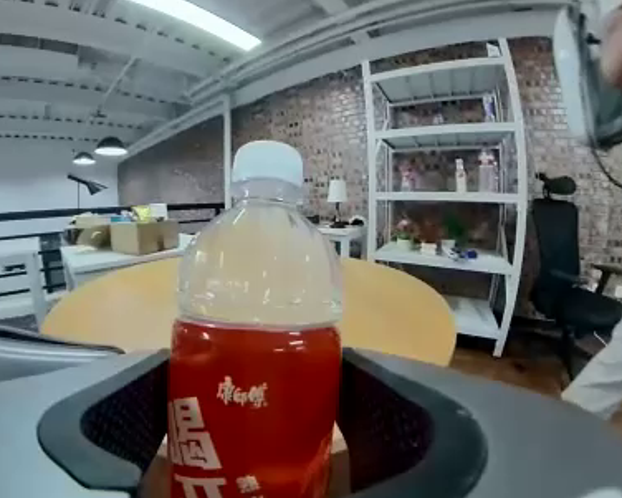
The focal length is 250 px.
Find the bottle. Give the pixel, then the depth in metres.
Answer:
[255, 422], 0.068 metres

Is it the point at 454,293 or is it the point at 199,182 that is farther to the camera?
the point at 199,182

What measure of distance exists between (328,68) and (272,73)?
0.816 metres

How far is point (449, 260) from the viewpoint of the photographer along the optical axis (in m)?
1.583

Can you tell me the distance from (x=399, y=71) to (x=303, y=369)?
6.470ft

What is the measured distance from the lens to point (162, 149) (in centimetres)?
421.0

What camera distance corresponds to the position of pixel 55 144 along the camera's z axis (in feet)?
11.200

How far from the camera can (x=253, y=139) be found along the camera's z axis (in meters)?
3.004

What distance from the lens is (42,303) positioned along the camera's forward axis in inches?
35.32

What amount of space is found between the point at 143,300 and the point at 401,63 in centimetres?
271.2

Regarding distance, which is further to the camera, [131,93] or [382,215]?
[131,93]

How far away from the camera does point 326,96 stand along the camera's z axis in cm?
243.4

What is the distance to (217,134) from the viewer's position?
3.344 m

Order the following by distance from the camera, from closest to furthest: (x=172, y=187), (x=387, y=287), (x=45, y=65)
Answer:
(x=387, y=287) → (x=45, y=65) → (x=172, y=187)

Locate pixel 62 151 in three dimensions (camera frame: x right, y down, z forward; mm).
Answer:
(-5529, -2199, 3595)

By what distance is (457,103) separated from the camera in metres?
1.859

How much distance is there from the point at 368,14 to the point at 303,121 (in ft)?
4.192

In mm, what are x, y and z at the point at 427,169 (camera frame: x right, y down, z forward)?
(1036, -669, 2094)
